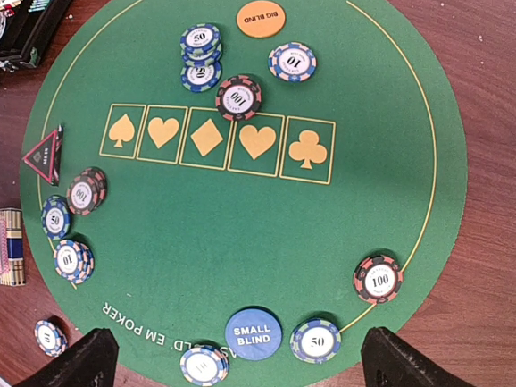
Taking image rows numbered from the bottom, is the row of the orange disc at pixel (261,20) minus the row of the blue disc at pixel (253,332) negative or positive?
positive
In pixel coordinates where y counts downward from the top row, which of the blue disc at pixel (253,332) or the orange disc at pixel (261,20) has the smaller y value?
the orange disc
